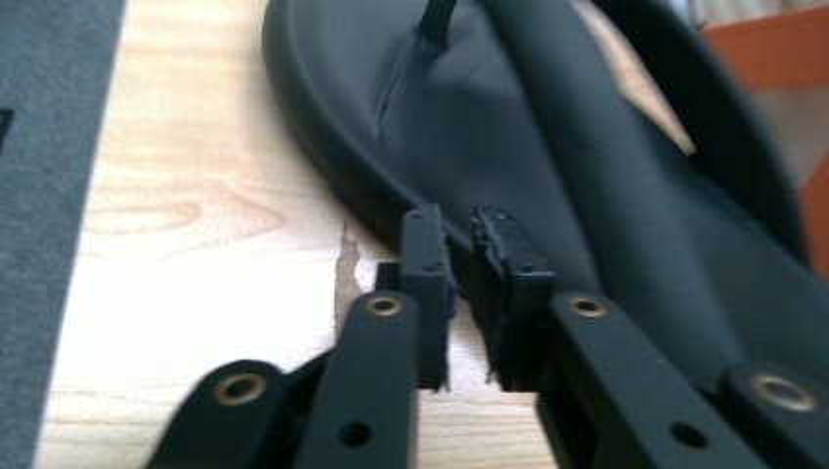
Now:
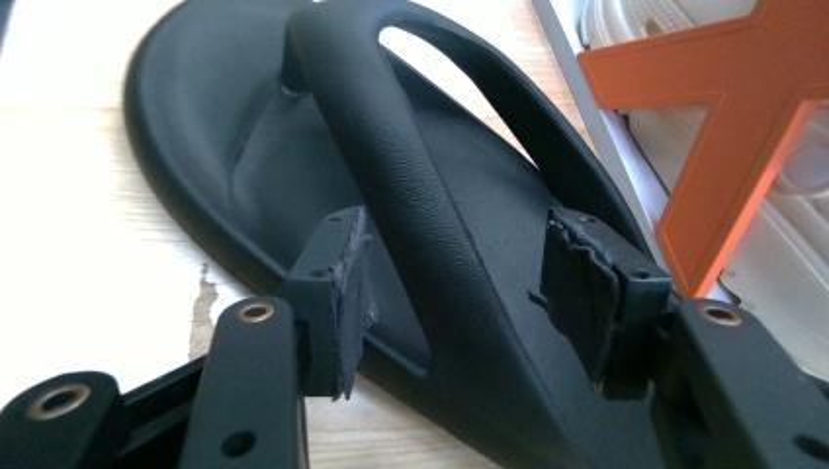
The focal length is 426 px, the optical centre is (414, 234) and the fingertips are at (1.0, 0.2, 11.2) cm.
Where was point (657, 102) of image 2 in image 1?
[792, 84]
